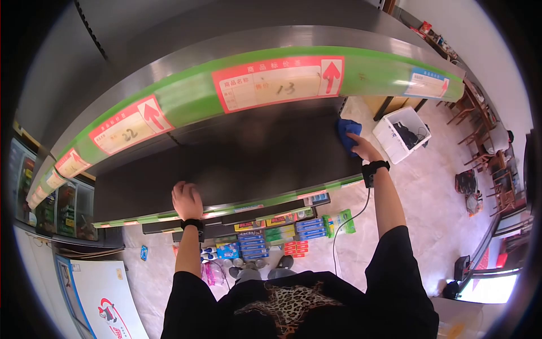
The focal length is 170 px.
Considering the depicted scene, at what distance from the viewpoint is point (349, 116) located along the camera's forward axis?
64.34 inches

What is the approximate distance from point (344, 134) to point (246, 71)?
19.79 inches

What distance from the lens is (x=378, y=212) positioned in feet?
1.146

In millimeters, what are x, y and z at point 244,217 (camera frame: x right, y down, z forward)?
(-154, 230, 875)

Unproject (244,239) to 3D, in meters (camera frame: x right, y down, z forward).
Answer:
(-0.227, 0.518, 1.259)

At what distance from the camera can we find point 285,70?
0.324ft

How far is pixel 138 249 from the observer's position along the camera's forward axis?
1277 millimetres

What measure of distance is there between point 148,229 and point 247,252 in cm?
74.8

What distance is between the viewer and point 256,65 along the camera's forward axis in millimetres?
94

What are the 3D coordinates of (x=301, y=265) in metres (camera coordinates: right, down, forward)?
(0.213, 0.718, 1.194)

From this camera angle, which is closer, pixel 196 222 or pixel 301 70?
pixel 301 70

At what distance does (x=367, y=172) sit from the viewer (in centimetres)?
43.6

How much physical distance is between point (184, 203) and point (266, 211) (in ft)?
1.605

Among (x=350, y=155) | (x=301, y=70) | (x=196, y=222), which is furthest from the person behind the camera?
(x=350, y=155)

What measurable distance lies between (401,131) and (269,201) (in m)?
1.924

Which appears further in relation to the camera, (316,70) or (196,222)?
(196,222)

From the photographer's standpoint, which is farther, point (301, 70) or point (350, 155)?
point (350, 155)

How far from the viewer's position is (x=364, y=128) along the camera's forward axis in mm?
1702

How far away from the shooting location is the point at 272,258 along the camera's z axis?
1.207 m

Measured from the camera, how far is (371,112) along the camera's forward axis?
165.6 centimetres

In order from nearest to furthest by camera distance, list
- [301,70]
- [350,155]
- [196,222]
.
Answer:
[301,70]
[196,222]
[350,155]

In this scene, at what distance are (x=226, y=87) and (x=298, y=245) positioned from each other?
4.284ft

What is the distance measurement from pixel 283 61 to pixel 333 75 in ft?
0.124
